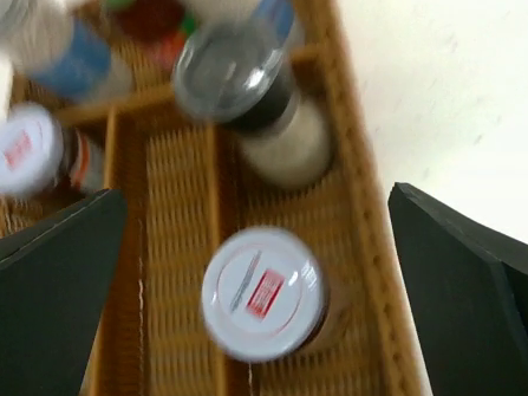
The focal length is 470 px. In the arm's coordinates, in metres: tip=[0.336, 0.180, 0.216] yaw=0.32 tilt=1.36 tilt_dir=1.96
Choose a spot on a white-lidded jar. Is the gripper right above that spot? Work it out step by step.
White-lidded jar: at (271, 303)
Where the gripper would land: (356, 288)
Gap right in the image ≈ -0.027 m
Gap up in the image ≈ -0.020 m
Image right, in the arm's axes = (cos(yaw), sin(yaw)) = (cos(0.32), sin(0.32)) = (0.949, 0.315)
Image up, in the arm's axes = (-sin(yaw), cos(yaw)) = (-0.315, 0.949)
Move = gap right × image right + gap up × image up = -0.027 × (0.949, 0.315) + (-0.020) × (-0.315, 0.949) = (-0.019, -0.027) m
Target = tip + move = (0.336, 0.180) + (-0.019, -0.027) = (0.317, 0.153) m
Length of the move = √((-0.019)² + (-0.027)²) = 0.033 m
Lined up (within 0.02 m)? 0.033 ≥ 0.02, so no
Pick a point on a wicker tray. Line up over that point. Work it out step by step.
Wicker tray: at (183, 180)
Where the gripper would land: (356, 288)
Gap right in the image ≈ -0.131 m
Gap up in the image ≈ 0.094 m
Image right, in the arm's axes = (cos(yaw), sin(yaw)) = (cos(0.32), sin(0.32)) = (0.949, 0.315)
Image up, in the arm's axes = (-sin(yaw), cos(yaw)) = (-0.315, 0.949)
Move = gap right × image right + gap up × image up = -0.131 × (0.949, 0.315) + 0.094 × (-0.315, 0.949) = (-0.154, 0.048) m
Target = tip + move = (0.336, 0.180) + (-0.154, 0.048) = (0.182, 0.228) m
Length of the move = √((-0.154)² + 0.048²) = 0.161 m
Already lined up (within 0.02 m)? 0.161 ≥ 0.02, so no
